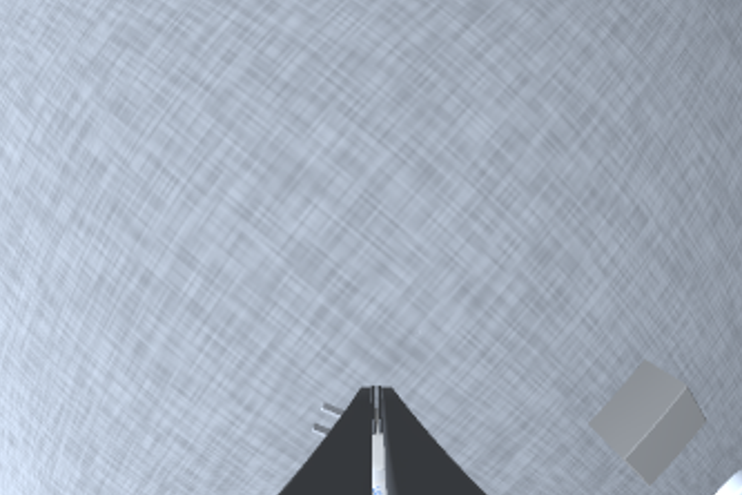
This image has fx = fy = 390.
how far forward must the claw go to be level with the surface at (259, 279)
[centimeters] 2.8 centimetres.
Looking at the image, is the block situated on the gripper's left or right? Right.
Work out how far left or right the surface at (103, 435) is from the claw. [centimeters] Left by 16.6 centimetres.
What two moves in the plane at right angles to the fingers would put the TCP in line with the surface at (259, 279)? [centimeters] Left by 5.3 centimetres / up by 4.2 centimetres.
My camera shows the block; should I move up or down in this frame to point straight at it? Down.
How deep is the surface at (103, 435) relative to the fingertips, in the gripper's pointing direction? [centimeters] 2.4 centimetres.
